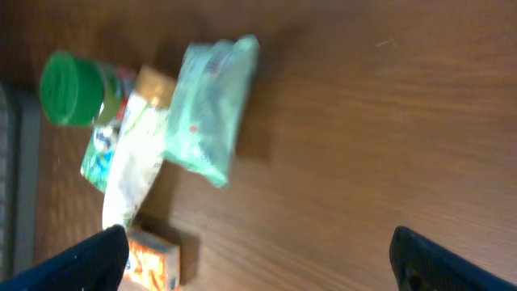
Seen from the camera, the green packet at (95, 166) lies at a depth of 30.3 cm.
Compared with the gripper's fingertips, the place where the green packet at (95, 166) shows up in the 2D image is higher.
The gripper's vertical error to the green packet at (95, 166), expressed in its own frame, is 7.7 cm down.
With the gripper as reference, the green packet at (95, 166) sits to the left.
